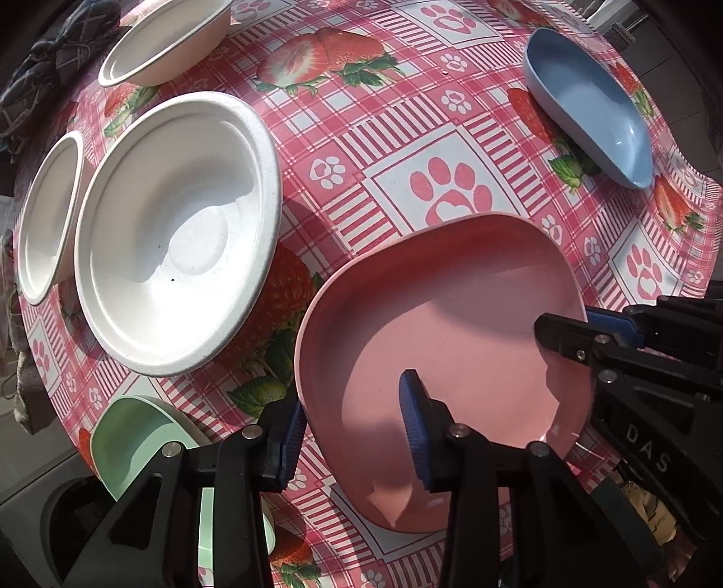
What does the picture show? Black gripper jaws reach over a pink dish on a red and white tablecloth with strawberries and paw prints, with white, green and blue dishes around it.
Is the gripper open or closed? It's open.
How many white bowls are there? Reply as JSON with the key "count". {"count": 3}
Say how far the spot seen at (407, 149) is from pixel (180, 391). 238 millimeters
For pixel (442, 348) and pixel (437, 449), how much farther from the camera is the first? 54 millimeters
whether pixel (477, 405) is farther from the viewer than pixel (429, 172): no
